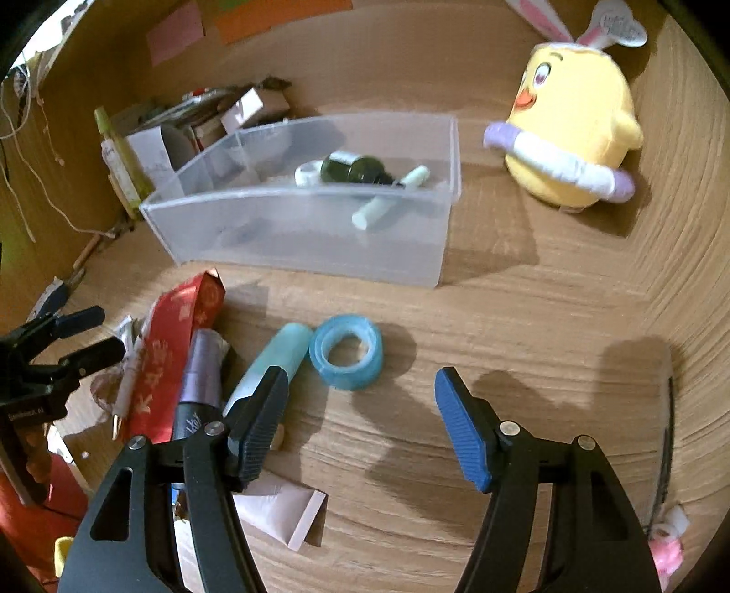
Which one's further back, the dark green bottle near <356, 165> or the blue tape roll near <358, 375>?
the dark green bottle
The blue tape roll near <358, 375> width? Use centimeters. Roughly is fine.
4cm
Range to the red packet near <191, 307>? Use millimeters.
156mm
